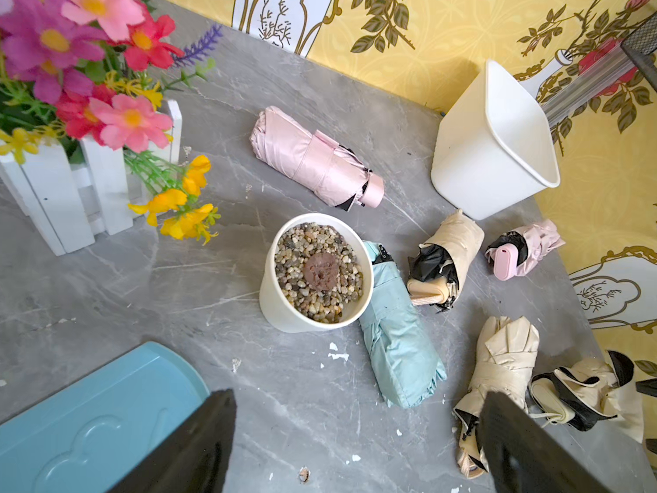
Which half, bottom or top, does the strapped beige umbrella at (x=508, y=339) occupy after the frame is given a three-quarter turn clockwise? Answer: top
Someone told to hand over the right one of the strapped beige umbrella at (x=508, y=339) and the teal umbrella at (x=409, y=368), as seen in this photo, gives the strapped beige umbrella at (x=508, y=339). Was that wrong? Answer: no
